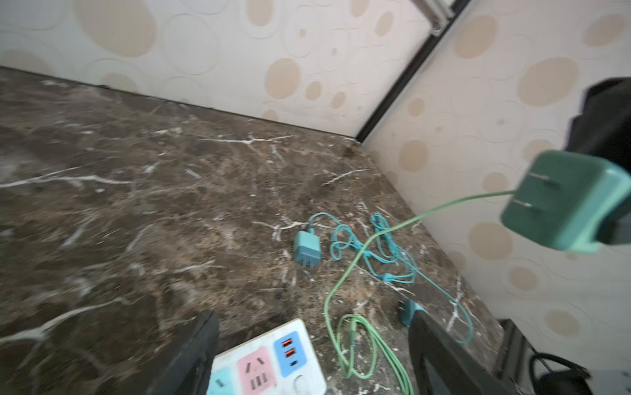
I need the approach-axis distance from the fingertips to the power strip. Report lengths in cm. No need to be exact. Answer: 7
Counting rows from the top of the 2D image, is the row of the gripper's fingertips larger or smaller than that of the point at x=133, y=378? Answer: smaller
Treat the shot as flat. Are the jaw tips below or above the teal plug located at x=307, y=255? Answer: below
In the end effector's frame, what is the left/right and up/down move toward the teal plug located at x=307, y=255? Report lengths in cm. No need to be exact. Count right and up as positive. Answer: (-1, -15)
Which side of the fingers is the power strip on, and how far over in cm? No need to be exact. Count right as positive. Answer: -4
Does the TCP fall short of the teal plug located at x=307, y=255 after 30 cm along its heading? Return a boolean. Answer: false
